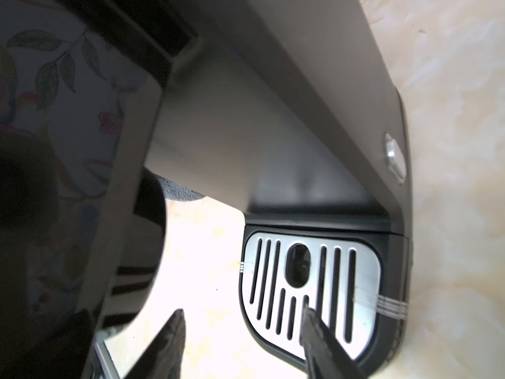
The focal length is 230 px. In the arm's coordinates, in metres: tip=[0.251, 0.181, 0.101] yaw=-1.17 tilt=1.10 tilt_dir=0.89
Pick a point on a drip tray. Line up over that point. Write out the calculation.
Drip tray: pixel (341, 282)
Spot straight below the gripper: (334, 320)
Gap right in the image ~ 0.016 m
Gap up in the image ~ 0.020 m
Image right, in the arm's axes = (cos(yaw), sin(yaw)) = (cos(-1.17), sin(-1.17)) = (0.390, -0.921)
Image up, in the arm's axes = (-sin(yaw), cos(yaw)) = (0.921, 0.390)
Move = gap right * image right + gap up * image up = 0.016 * (0.390, -0.921) + 0.020 * (0.921, 0.390) = (0.025, -0.007) m
Goal = tip + move = (0.251, 0.181) + (0.025, -0.007) = (0.276, 0.174) m
Length of the move = sqrt(0.025**2 + (-0.007)**2) = 0.026 m
Lined up already (within 0.02 m)? 0.026 >= 0.02, so no
